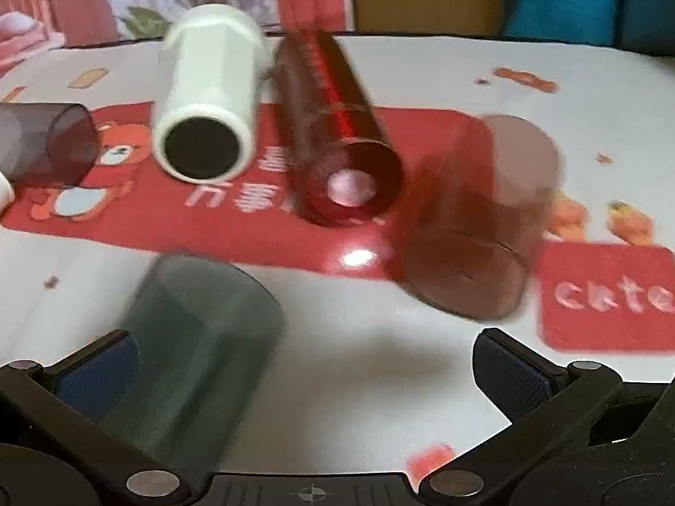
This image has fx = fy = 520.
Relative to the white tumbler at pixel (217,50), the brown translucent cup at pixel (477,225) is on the right in the image.
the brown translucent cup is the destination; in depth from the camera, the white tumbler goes closer
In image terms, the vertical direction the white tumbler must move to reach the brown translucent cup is down.
